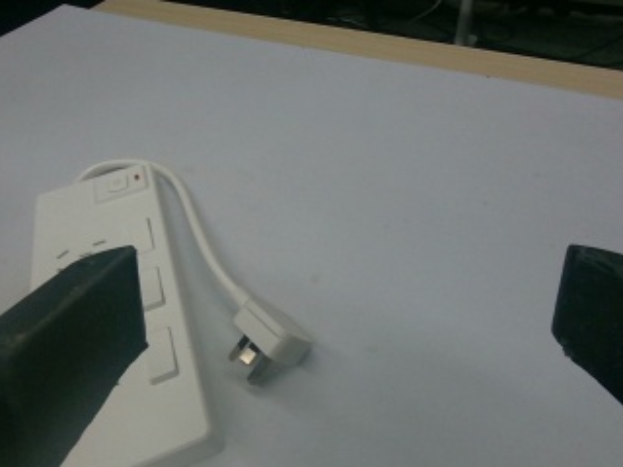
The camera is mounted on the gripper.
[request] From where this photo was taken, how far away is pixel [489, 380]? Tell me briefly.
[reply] It's roughly 22.2 centimetres from the lens.
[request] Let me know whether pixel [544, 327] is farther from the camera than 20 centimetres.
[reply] Yes.
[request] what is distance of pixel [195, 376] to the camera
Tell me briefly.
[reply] Estimated at 21.0 centimetres.
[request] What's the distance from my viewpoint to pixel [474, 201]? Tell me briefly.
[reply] It's 30.4 centimetres away.
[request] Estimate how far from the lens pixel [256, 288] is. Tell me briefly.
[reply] Estimated at 27.0 centimetres.
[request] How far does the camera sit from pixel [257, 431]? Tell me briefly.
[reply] About 21.4 centimetres.
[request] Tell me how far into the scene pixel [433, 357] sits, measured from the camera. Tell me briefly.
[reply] The camera is 23.3 centimetres from pixel [433, 357].
